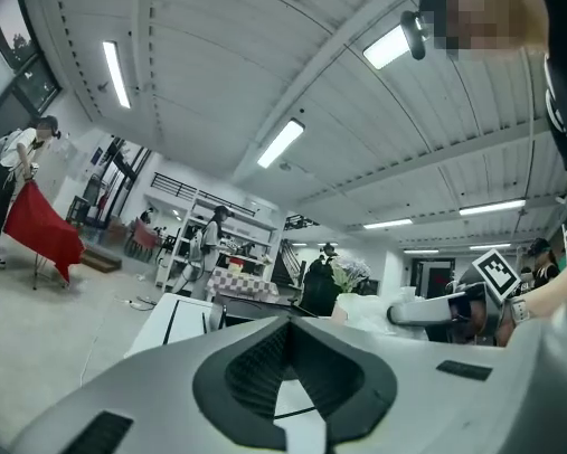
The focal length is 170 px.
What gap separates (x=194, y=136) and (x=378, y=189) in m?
3.874

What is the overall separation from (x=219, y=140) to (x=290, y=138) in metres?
1.659

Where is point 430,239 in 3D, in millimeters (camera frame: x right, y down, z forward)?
(4807, 424, 4444)

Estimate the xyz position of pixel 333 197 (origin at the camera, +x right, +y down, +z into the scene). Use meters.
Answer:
(1.212, -0.722, 3.938)

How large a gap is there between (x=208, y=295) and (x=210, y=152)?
9.588ft

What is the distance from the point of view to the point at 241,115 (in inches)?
88.59

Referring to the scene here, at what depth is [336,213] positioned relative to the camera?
4773mm

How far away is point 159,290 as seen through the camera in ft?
8.444

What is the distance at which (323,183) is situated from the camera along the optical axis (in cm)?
345.9

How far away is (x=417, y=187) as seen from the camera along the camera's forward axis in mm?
2613

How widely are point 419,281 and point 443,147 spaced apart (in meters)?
5.825

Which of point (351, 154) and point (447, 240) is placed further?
point (447, 240)

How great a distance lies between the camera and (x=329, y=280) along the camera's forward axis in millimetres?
2190

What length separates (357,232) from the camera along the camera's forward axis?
4.790 meters

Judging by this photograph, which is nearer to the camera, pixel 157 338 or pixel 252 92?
pixel 157 338

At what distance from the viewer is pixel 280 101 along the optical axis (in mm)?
1701

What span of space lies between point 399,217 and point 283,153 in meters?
3.439

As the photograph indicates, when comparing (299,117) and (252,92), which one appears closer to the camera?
(252,92)

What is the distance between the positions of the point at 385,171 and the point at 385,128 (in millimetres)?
890

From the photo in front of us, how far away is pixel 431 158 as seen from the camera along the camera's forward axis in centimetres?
181.4

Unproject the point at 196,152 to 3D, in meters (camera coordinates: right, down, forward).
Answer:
(-1.997, -1.688, 3.470)

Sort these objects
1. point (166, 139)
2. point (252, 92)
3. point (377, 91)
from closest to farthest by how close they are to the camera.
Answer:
1. point (377, 91)
2. point (252, 92)
3. point (166, 139)

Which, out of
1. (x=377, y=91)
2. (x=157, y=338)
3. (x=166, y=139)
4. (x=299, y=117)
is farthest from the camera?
(x=166, y=139)
